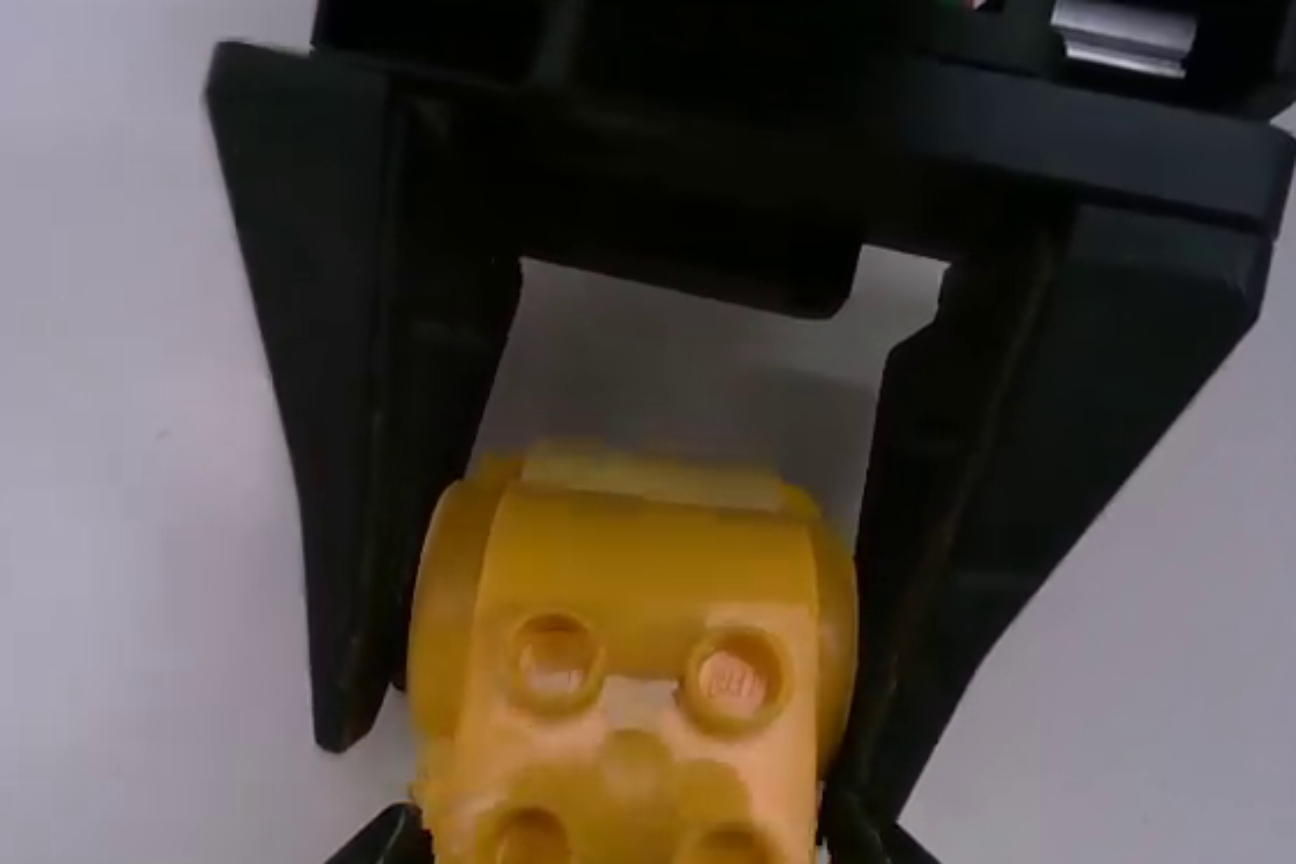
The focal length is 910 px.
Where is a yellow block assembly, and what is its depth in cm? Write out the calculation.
Position in the image: (634, 631)
Endpoints: (421, 763), (825, 763)
Apparent size = 825 − 421 = 404 px
Real size ≈ 4.1 cm
Depth = focal length × real size ÷ apparent size = 910 × 4.1 ÷ 404 = 9.2 cm
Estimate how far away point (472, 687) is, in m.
0.089
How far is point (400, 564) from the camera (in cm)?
11.2
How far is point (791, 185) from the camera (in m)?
0.094
